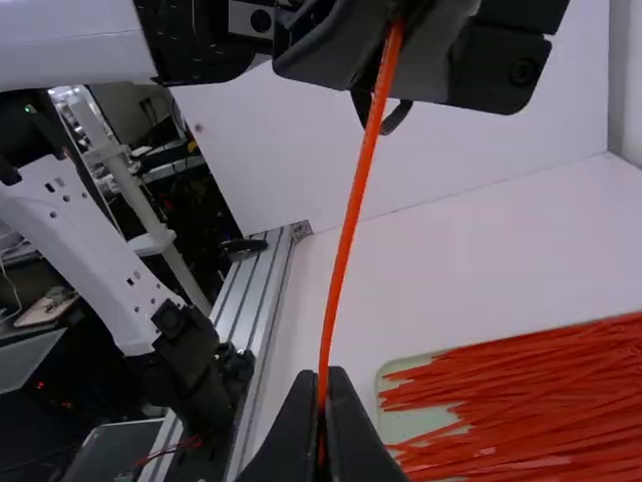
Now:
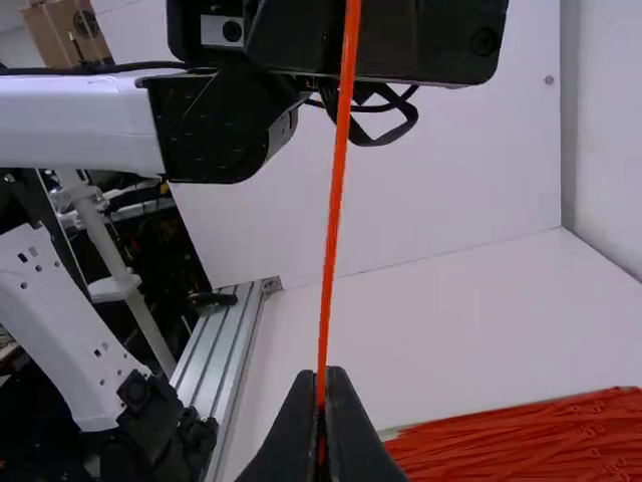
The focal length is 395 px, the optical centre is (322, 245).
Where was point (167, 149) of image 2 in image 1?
moved
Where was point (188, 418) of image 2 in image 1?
[225, 351]
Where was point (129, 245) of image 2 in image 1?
[164, 206]
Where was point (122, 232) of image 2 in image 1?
[156, 193]
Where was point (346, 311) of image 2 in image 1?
[377, 250]
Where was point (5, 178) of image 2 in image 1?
[26, 108]
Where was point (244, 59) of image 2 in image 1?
moved
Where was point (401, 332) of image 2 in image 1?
[434, 266]
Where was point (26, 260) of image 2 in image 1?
[53, 190]
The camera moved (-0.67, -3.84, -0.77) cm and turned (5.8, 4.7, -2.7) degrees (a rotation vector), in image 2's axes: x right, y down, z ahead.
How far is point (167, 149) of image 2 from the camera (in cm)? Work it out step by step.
Same point in image 1: it moved, so can't triangulate
Estimated depth ≈ 21.5 cm
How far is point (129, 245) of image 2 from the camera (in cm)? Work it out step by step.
Same point in image 1: (164, 206)
Lens distortion: small
Without the rotation = (164, 206) rotated by (-5.8, -4.7, 2.7) degrees = (127, 237)
Shift in y = 237 − 245 = -8 px, too small to triangulate
Estimated depth ≈ 182.5 cm
